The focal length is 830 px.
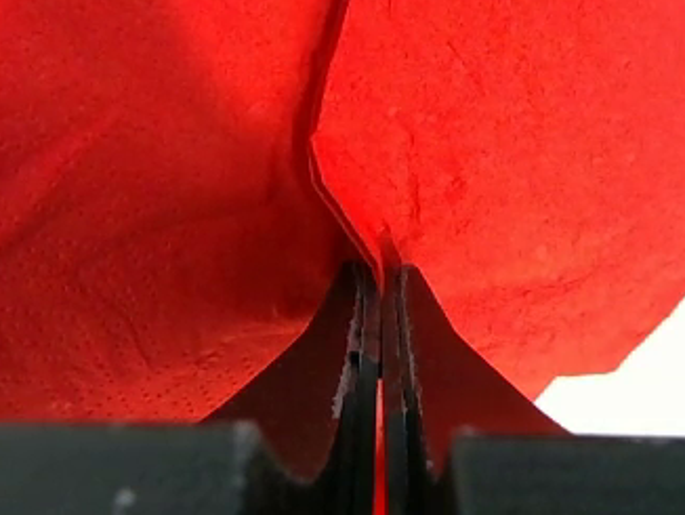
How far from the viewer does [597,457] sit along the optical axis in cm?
3.3

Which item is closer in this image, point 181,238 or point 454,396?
point 454,396

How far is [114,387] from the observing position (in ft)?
0.444

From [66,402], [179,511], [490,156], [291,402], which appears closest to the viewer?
[179,511]

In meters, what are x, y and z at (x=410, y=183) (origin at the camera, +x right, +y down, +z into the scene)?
(0.012, -0.013, 0.146)

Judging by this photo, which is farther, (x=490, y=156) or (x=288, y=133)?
(x=490, y=156)

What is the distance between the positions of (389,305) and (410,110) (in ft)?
0.112

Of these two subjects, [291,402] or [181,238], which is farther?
[181,238]

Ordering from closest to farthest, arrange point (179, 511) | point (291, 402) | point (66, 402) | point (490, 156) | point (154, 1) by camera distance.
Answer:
point (179, 511)
point (291, 402)
point (154, 1)
point (66, 402)
point (490, 156)

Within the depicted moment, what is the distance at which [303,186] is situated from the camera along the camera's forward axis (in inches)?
5.34

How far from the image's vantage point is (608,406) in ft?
0.709

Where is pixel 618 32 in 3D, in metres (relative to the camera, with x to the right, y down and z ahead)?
(0.054, -0.044, 0.155)

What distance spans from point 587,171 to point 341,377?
9.3 centimetres

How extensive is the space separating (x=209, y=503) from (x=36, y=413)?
0.105m

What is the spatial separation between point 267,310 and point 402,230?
2.8cm

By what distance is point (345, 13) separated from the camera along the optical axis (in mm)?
125

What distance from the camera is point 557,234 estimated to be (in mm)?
171

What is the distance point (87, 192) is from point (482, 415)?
0.066 metres

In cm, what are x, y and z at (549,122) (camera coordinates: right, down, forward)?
(4.0, -2.6, 15.6)

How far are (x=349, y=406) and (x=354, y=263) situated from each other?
5.9 cm

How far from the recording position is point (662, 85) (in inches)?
6.63

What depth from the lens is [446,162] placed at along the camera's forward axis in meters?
0.148

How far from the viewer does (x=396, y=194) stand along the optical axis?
0.477 ft
